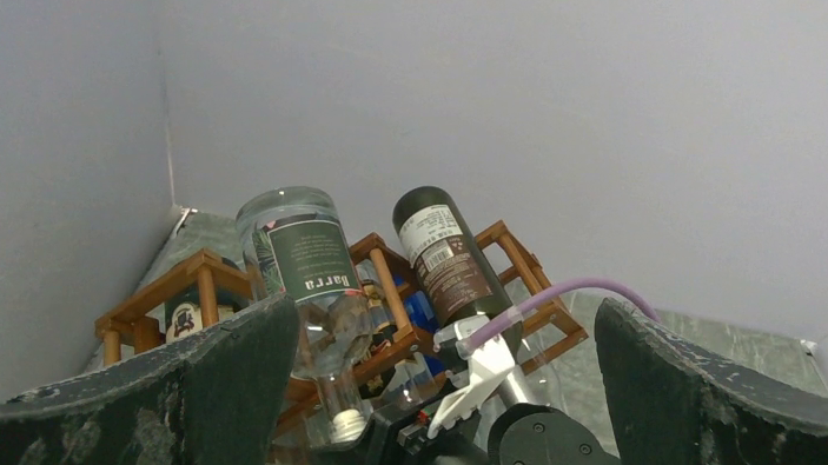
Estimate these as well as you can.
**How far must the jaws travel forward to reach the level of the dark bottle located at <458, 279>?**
19.7 cm

